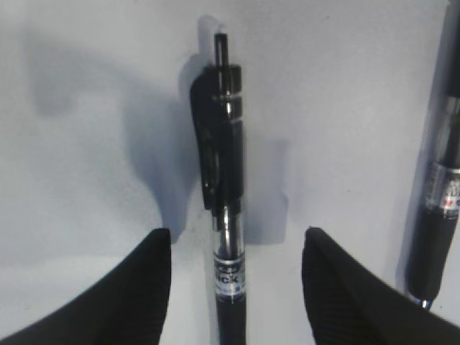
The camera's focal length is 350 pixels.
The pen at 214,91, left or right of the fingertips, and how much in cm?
Maybe 0.7 centimetres left.
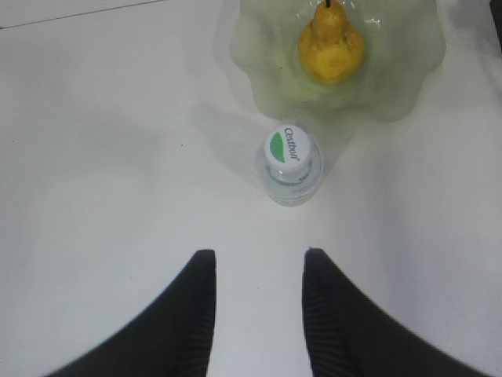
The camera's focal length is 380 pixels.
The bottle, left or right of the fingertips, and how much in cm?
Maybe 2.3 centimetres right.
